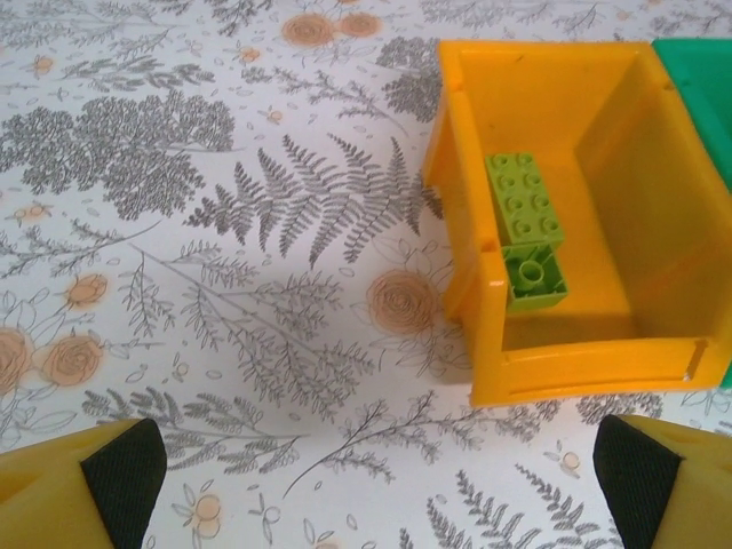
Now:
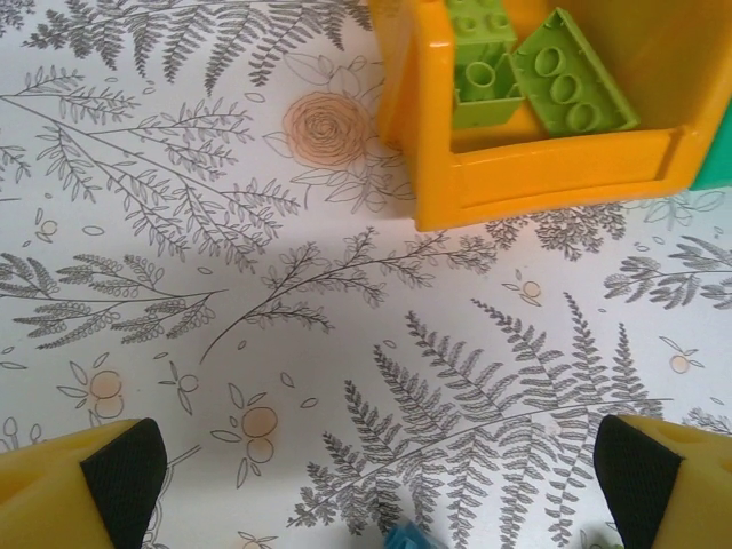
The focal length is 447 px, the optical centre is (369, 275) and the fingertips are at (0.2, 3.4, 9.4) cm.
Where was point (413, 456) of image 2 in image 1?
out of view
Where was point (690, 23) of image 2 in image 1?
[705, 258]
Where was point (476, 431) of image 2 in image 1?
out of view
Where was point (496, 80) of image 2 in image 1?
[545, 276]
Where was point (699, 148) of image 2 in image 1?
[722, 357]
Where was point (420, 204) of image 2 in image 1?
[474, 386]
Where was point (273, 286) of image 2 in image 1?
[348, 436]
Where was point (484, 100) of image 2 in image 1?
[534, 294]
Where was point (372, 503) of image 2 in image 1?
out of view
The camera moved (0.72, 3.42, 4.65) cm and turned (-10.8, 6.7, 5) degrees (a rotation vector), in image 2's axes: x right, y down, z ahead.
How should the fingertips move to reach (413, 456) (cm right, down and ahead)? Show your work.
Match in image 1: out of view, so can't triangulate
Depth ≈ 17.0 cm
Right of the camera = (x − centre x) × depth ÷ focal length = (413 − 369) × 17.0 ÷ 447 = 1.7 cm
Down from the camera = (y − centre y) × depth ÷ focal length = (456 − 275) × 17.0 ÷ 447 = 6.9 cm
From the fingertips = (right, down, depth) − fingertips = (1.7, 6.9, 17.0) − (0.2, 3.4, 9.4) = (1.5, 3.5, 7.6) cm
Between the fingers? no
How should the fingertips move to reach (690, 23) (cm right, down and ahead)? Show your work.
Match in image 1: (705, 258)
Lens distortion: small
With the camera's turn undone = (705, 258) rotated by (10.8, -6.7, -5) degrees = (632, 151)
Parallax in y = 151 − 23 = 128 px
Pixels from centre = 151 − 275 = -124 px
Depth = (focal length × move down − pixels from centre × move ahead) ÷ parallax = (447 × 3.42 − (-124) × 4.65) ÷ 128 = (1528.74 − (-576.6)) ÷ 128 = 2105.34 ÷ 128 = 16.4 cm
Right of the camera ≈ 11.9 cm
Down from the camera ≈ -9.3 cm
From the fingertips = (right, down, depth) − fingertips = (11.9, -9.3, 16.4) − (0.2, 3.4, 9.4) = (11.7, -12.7, 7.0) cm
Between the fingers? no
